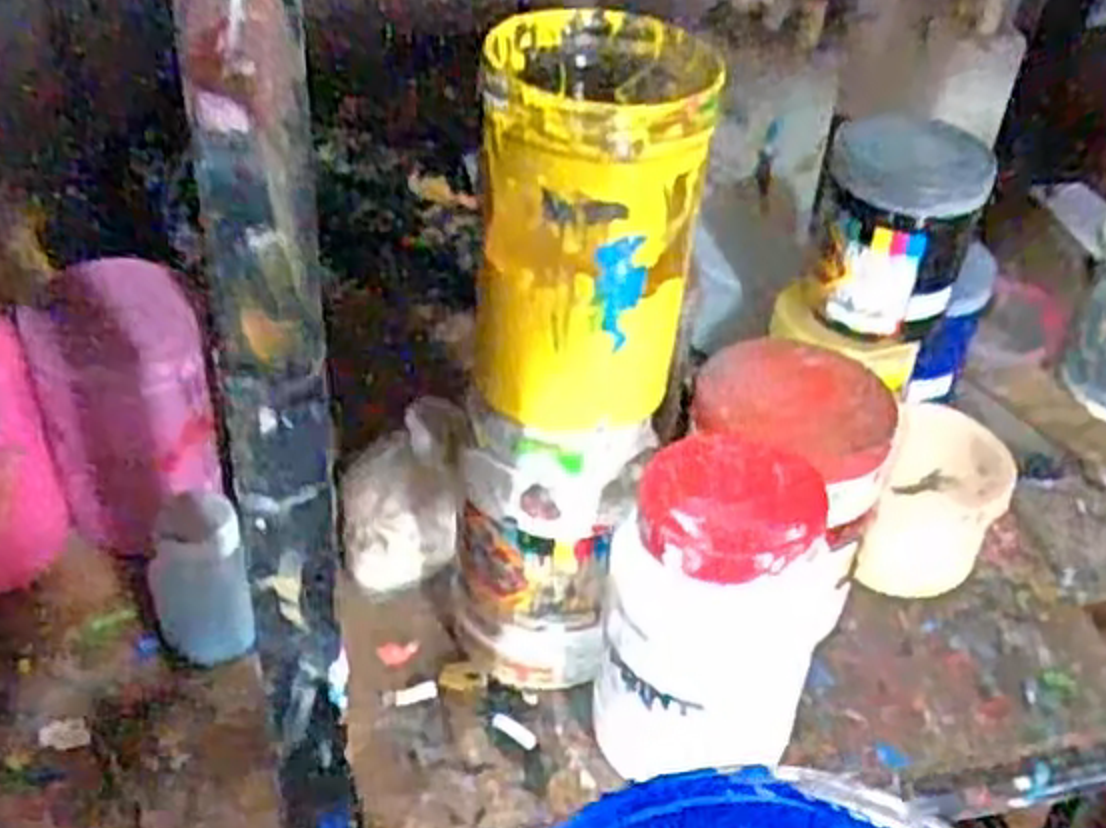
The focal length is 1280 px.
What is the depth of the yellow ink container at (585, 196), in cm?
54.3
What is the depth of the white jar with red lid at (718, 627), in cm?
60.5
